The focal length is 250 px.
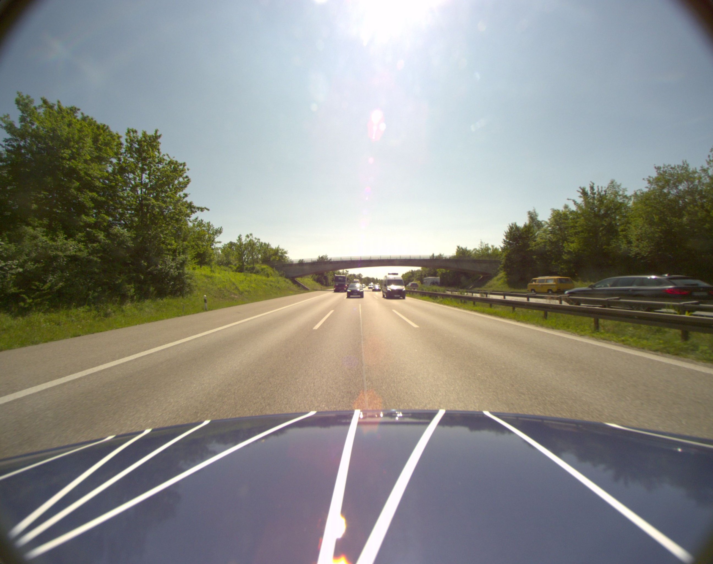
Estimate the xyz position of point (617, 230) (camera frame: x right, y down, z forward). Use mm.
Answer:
(33843, -7130, 32641)

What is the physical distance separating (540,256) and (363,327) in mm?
45993

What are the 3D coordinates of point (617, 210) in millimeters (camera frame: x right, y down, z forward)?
(34605, -9887, 33412)

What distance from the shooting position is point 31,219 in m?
11.5

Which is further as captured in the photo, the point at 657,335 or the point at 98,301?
the point at 98,301

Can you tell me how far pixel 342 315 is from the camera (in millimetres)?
13325

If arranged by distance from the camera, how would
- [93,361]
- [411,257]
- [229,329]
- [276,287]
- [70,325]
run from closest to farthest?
[93,361], [229,329], [70,325], [276,287], [411,257]

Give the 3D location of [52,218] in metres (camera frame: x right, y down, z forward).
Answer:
(-15.68, -3.38, 12.85)

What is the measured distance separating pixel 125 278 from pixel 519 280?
5517 cm

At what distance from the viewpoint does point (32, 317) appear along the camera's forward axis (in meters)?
10.5

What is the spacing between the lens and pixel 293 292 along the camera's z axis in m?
40.3

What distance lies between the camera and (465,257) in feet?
206

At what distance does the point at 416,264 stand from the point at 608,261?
35.2m

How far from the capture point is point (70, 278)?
40.0 ft

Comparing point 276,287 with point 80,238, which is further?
point 276,287

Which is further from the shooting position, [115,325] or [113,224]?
[113,224]

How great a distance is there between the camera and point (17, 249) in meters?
10.2

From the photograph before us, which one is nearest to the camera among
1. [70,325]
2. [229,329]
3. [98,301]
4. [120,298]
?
[229,329]

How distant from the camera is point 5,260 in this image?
1017cm

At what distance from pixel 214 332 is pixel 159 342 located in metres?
1.73

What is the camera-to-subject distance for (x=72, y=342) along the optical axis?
819 cm

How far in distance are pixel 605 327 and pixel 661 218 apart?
84.6ft

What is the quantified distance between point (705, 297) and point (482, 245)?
77.5 metres
